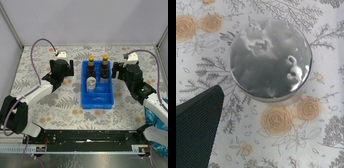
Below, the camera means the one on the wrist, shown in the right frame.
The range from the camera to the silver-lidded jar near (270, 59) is 15 centimetres.
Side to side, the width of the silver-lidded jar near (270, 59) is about 5 centimetres.
